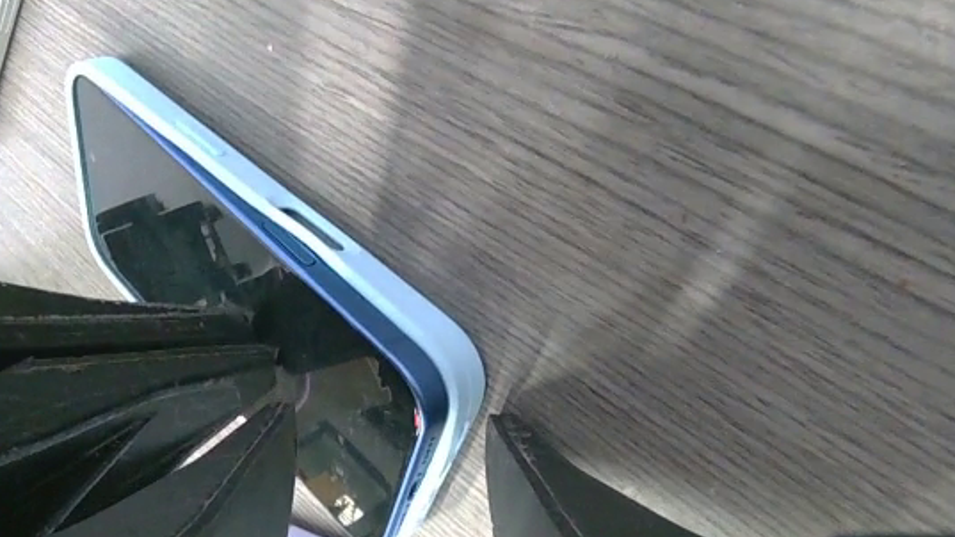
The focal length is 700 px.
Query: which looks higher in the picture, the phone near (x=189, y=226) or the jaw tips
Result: the phone near (x=189, y=226)
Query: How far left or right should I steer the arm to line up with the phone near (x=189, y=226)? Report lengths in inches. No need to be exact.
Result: left: 2
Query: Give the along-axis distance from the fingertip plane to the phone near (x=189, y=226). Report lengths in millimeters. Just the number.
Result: 58
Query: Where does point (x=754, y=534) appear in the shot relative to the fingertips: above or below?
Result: below
